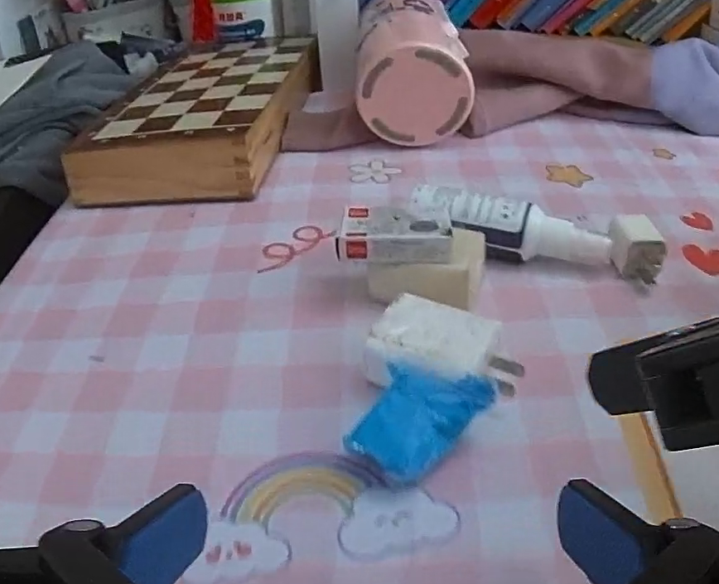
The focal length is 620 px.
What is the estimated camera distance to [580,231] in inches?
13.11

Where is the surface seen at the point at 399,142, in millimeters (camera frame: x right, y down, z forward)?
(30, -116, 470)

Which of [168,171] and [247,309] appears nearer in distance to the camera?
[247,309]

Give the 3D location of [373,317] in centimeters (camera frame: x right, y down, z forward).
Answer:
(0.7, 1.3, 31.9)

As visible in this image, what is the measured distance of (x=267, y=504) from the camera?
9.16 inches

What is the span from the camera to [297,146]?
1.588 feet

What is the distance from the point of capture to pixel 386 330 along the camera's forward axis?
0.269 metres

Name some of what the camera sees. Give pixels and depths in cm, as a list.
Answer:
- small red-ended box (396, 233): 30.0 cm
- white charger plug (436, 340): 26.3 cm
- white tube (508, 230): 33.4 cm
- pink checked desk (152, 349): 30.9 cm
- small white adapter (635, 259): 32.6 cm
- blue packet (421, 423): 23.1 cm

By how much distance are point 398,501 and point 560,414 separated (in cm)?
8.4

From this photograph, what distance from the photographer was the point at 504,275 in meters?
0.342

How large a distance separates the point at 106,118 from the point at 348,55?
9.60 inches

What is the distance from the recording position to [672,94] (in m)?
0.494

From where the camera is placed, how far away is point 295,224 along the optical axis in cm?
39.7

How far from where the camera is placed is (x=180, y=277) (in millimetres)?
358

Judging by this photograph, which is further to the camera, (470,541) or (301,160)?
(301,160)

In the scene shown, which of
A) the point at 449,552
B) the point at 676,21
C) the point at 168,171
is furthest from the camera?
the point at 676,21

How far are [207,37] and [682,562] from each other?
0.636 m

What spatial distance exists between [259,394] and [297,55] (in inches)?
15.11
